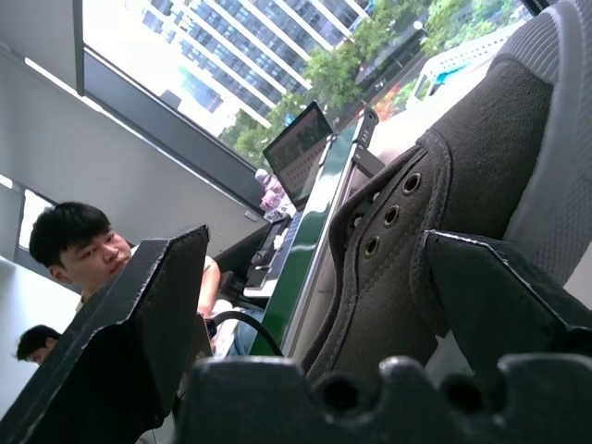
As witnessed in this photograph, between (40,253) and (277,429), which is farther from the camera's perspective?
(40,253)

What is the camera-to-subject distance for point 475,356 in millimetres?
82

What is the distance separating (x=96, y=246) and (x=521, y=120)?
1.001 meters

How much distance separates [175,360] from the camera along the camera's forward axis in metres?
0.074

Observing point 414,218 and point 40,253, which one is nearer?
point 414,218

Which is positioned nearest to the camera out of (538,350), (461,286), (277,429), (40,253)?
(277,429)

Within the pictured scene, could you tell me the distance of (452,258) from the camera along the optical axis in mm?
88

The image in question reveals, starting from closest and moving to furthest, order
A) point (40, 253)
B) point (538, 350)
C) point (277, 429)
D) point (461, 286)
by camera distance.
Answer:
point (277, 429) → point (538, 350) → point (461, 286) → point (40, 253)

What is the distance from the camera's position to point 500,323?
0.072 metres

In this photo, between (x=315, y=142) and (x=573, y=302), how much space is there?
924 millimetres

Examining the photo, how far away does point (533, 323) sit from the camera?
6.4 cm

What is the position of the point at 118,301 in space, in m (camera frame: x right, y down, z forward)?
(-0.030, 0.013, 0.062)

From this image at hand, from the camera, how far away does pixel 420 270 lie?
0.094m

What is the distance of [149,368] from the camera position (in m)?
0.062

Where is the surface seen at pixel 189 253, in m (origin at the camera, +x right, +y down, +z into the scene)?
(-0.025, 0.008, 0.088)

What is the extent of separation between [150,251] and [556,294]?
7.7 centimetres

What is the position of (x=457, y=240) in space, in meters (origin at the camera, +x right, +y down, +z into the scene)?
(0.039, 0.005, 0.087)

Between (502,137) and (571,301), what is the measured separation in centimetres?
5.5

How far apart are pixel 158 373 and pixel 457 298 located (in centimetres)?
6.8

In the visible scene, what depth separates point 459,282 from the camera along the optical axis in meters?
0.086

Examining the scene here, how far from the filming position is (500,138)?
0.335ft

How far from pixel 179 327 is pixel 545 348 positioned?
0.069 metres

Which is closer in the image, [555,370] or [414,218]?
[555,370]
